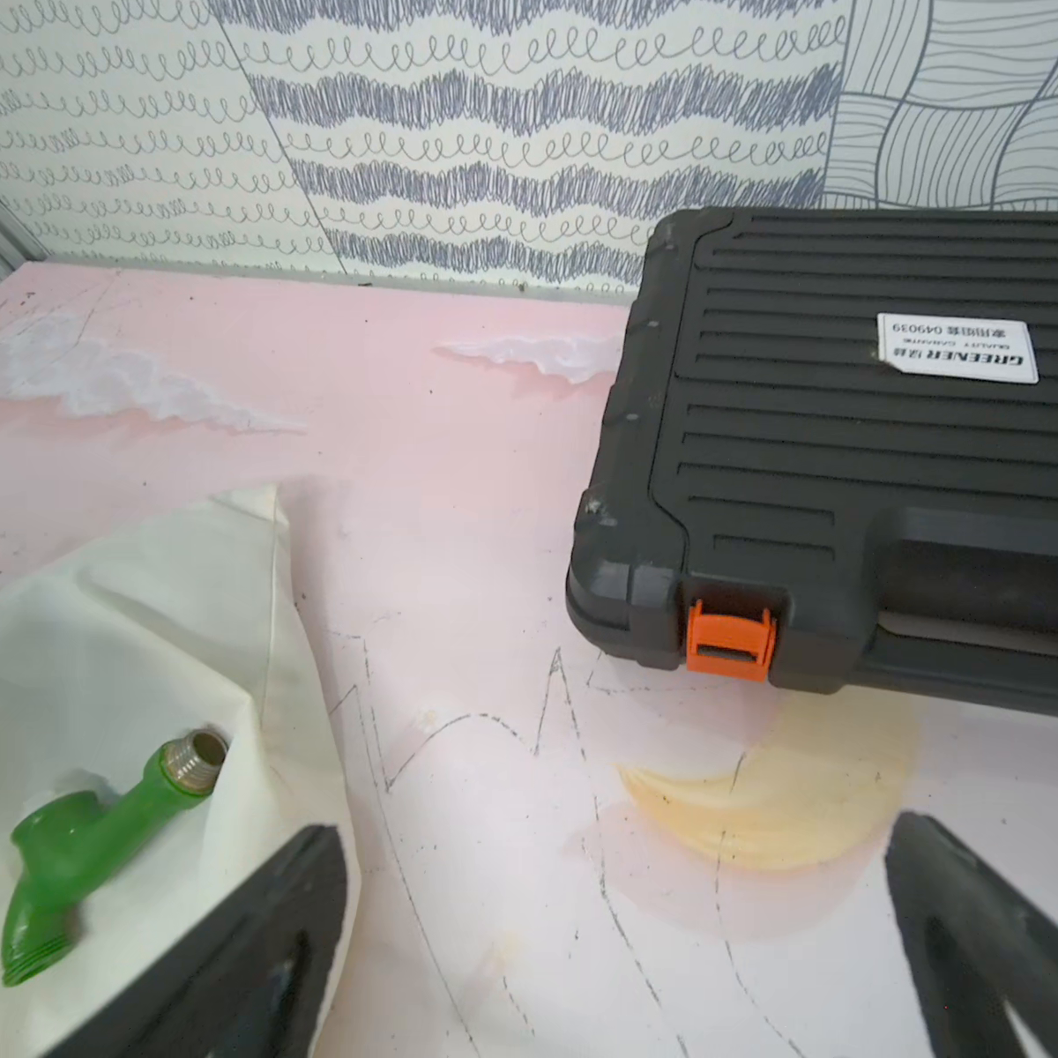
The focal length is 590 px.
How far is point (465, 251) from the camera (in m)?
0.50
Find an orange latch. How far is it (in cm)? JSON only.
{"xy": [733, 644], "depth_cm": 24.7}
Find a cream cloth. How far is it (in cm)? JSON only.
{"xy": [145, 641], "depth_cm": 25.7}
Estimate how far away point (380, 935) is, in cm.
25.1
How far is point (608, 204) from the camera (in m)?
0.44
